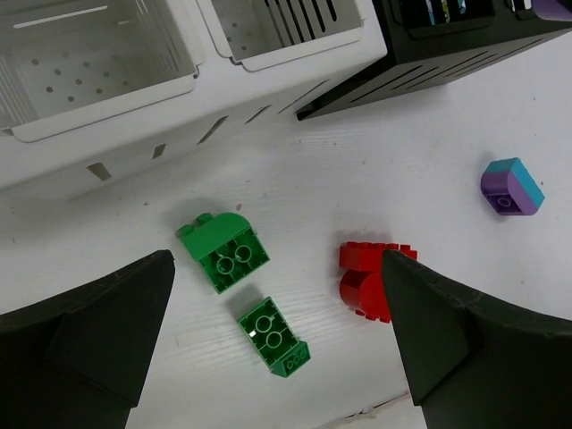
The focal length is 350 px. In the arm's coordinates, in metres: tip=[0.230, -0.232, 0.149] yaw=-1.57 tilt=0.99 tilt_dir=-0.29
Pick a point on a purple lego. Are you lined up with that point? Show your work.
Purple lego: at (503, 191)
Spot straight below the gripper: (220, 248)
Offset right in the image ≈ 0.305 m
Offset up in the image ≈ 0.052 m
Image right, in the arm's axes = (cos(yaw), sin(yaw)) = (cos(-1.57), sin(-1.57)) = (0.001, -1.000)
Image up, in the arm's axes = (-sin(yaw), cos(yaw)) = (1.000, 0.001)
Move = offset right × image right + offset up × image up = 0.305 × (0.001, -1.000) + 0.052 × (1.000, 0.001) = (0.052, -0.305) m
New position = tip + move = (0.230, -0.232) + (0.052, -0.305) = (0.282, -0.537) m
Distance to move = √(0.052² + (-0.305)²) = 0.309 m
Lined up (within 0.02 m)? 0.309 ≥ 0.02, so no
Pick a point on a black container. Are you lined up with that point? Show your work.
Black container: at (430, 55)
Spot straight below the gripper: (220, 248)
Offset right in the image ≈ 0.097 m
Offset up in the image ≈ 0.110 m
Image right, in the arm's axes = (cos(yaw), sin(yaw)) = (cos(-1.57), sin(-1.57)) = (0.001, -1.000)
Image up, in the arm's axes = (-sin(yaw), cos(yaw)) = (1.000, 0.001)
Move = offset right × image right + offset up × image up = 0.097 × (0.001, -1.000) + 0.110 × (1.000, 0.001) = (0.110, -0.097) m
New position = tip + move = (0.230, -0.232) + (0.110, -0.097) = (0.340, -0.329) m
Distance to move = √(0.110² + (-0.097)²) = 0.147 m
Lined up (within 0.02 m)? 0.147 ≥ 0.02, so no
